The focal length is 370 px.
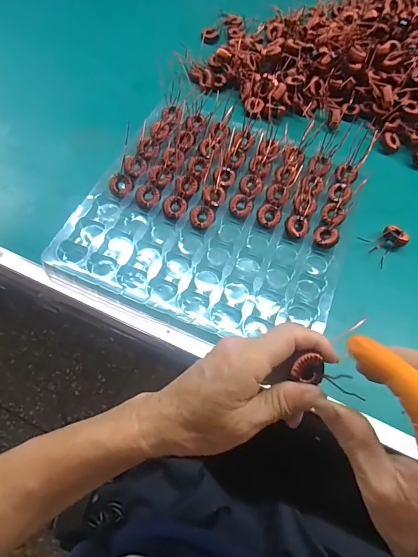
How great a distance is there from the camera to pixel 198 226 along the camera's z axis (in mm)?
411

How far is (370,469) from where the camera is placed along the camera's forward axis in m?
0.201

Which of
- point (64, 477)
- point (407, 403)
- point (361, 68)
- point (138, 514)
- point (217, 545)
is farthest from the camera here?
point (361, 68)

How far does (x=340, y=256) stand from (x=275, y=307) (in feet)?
0.319

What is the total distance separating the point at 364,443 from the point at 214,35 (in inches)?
24.65

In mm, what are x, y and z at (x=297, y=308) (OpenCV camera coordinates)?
(92, 31, 377)

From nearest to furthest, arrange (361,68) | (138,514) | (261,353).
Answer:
(261,353) → (138,514) → (361,68)

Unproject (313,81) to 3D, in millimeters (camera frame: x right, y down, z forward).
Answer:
(143, -271, 503)

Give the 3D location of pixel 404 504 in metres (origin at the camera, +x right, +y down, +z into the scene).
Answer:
(0.102, 0.118, 0.191)

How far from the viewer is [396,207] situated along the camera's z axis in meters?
0.447

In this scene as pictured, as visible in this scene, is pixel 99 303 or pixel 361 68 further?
pixel 361 68

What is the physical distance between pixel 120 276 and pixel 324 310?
0.683ft

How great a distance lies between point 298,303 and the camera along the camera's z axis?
37.8cm

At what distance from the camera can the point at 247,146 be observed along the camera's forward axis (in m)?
0.463

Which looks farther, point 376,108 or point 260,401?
point 376,108

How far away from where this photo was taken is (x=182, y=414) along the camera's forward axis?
9.36 inches

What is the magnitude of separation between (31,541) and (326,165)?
3.362ft

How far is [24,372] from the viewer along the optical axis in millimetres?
1021

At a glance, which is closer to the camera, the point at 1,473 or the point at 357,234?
the point at 1,473

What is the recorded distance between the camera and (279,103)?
508 millimetres

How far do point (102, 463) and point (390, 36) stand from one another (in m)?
0.620

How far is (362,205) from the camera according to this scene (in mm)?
441

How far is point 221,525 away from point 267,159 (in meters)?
0.414
